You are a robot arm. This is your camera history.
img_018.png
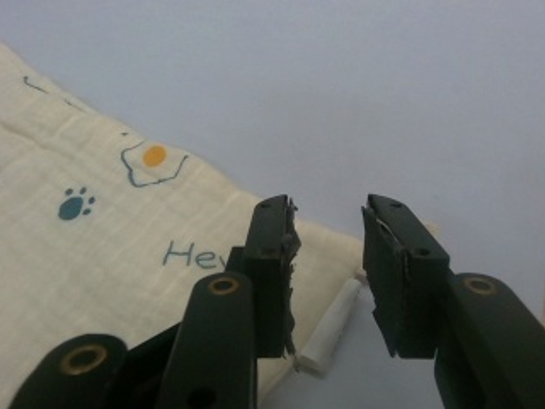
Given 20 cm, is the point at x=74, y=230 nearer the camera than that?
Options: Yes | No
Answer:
Yes
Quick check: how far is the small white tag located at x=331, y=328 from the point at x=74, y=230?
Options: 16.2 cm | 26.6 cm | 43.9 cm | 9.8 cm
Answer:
9.8 cm
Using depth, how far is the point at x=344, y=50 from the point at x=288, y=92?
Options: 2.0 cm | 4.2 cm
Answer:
4.2 cm
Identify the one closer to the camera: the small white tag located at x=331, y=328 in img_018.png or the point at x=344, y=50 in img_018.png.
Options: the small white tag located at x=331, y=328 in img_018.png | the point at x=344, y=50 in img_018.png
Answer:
the small white tag located at x=331, y=328 in img_018.png
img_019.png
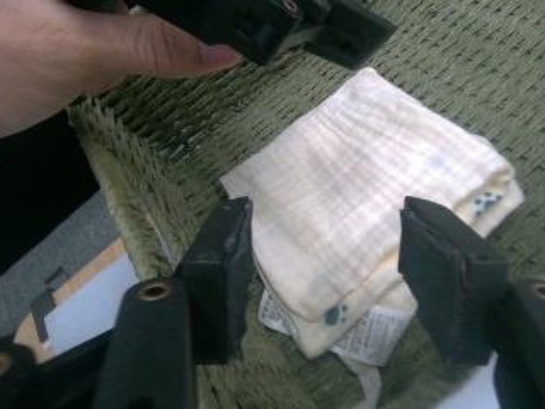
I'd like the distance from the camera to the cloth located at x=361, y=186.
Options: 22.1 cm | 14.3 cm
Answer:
22.1 cm
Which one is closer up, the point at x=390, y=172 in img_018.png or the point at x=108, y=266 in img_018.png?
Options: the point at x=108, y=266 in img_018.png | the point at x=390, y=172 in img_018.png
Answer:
the point at x=108, y=266 in img_018.png
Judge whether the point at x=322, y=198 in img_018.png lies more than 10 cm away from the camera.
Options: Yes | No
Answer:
Yes
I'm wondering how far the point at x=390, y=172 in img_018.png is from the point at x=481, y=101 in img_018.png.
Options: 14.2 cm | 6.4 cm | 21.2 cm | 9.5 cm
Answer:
6.4 cm
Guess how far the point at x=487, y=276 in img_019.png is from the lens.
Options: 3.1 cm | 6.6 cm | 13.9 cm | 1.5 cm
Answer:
6.6 cm
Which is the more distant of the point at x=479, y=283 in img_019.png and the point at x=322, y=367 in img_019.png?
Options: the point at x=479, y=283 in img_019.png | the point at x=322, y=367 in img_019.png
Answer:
the point at x=322, y=367 in img_019.png
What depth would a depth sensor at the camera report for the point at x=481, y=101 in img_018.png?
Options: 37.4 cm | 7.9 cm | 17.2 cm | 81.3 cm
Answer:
17.2 cm
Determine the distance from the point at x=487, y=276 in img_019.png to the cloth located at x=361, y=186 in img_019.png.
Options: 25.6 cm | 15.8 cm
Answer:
15.8 cm
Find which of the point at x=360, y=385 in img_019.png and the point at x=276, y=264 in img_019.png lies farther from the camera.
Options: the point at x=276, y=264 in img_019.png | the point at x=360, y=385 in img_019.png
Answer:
the point at x=276, y=264 in img_019.png
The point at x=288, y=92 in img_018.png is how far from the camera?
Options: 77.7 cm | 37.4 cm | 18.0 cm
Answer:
18.0 cm
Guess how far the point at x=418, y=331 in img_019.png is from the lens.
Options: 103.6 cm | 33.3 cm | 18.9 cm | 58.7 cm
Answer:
18.9 cm
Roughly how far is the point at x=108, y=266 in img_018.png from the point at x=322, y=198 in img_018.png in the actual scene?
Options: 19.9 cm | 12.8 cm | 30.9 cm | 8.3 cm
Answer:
8.3 cm
